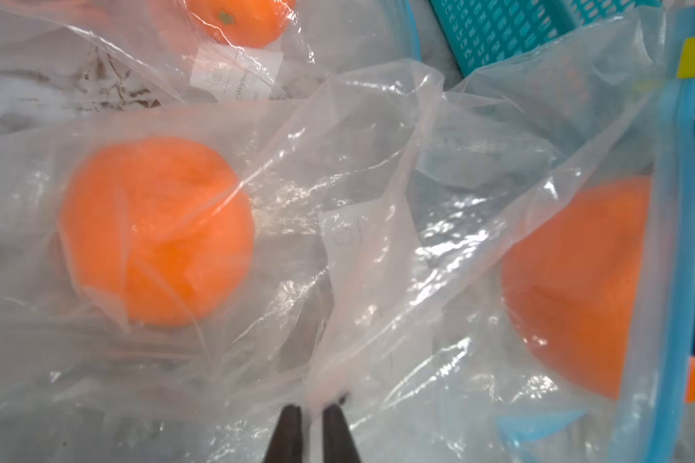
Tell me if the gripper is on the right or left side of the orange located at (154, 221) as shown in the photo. right
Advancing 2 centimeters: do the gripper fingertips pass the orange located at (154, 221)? no
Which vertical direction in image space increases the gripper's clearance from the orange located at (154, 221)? down
